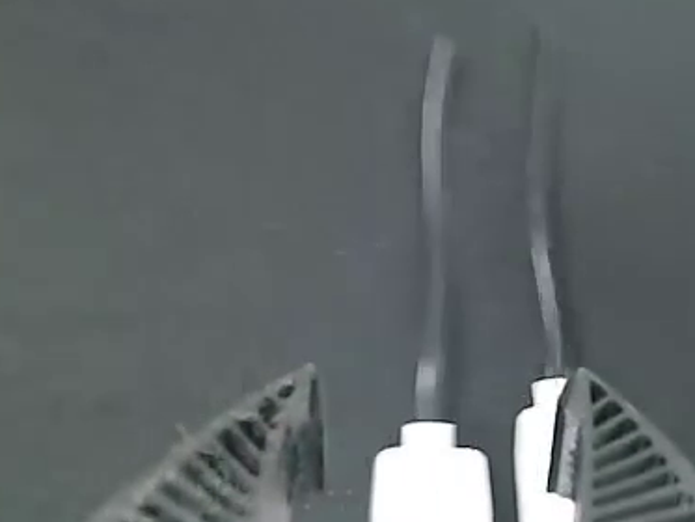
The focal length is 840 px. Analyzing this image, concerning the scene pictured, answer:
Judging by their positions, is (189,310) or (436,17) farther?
(436,17)

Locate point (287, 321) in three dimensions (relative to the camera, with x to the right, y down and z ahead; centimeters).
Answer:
(-1.8, 1.8, 25.7)

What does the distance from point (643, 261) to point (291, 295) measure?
115 mm

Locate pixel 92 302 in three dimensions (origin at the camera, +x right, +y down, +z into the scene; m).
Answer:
(-0.075, 0.012, 0.255)

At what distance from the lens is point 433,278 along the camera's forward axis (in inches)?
10.45

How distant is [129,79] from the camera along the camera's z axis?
27.4 cm

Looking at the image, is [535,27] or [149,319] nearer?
[149,319]

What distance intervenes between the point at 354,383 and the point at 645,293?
0.324ft

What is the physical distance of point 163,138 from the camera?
26.9 centimetres

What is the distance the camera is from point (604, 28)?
0.286 meters

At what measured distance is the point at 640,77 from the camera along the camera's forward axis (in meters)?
0.283

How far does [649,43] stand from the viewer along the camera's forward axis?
11.26 inches

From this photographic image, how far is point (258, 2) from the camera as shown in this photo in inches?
11.11

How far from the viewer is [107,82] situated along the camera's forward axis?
273 millimetres

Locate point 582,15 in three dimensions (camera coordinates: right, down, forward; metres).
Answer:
(0.080, -0.084, 0.287)

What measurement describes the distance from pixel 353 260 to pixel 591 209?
0.081 m

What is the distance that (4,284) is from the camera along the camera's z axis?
0.838 ft

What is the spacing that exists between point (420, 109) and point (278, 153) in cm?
4.9

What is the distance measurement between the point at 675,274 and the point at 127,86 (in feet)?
0.610

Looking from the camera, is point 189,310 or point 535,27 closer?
point 189,310
